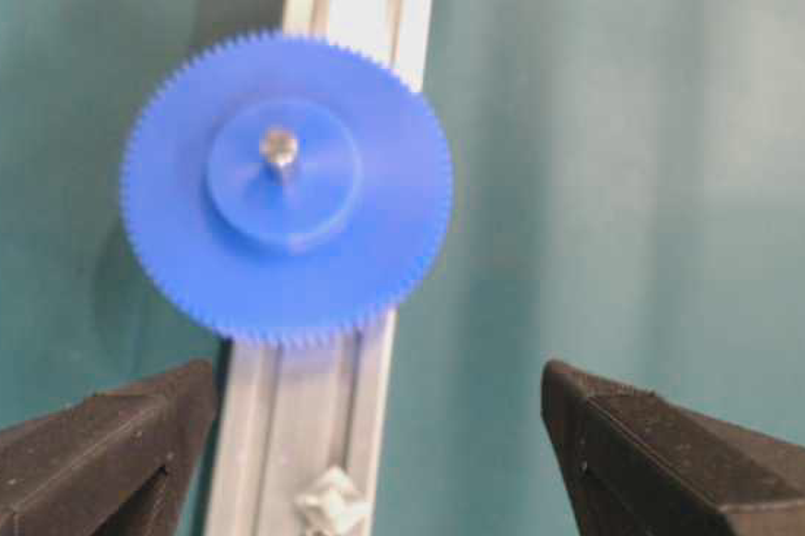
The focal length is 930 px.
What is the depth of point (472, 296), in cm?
36.7
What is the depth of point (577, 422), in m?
0.145
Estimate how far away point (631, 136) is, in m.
0.390
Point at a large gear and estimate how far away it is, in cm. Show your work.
Location: (287, 170)
Edges: (122, 168), (448, 211)
Apparent size = √((448 - 122)² + (211 - 168)²) = 329 px
Actual size ≈ 11.1 cm
Depth = focal length × actual size / apparent size = 930 × 11.1 / 329 = 31.4 cm
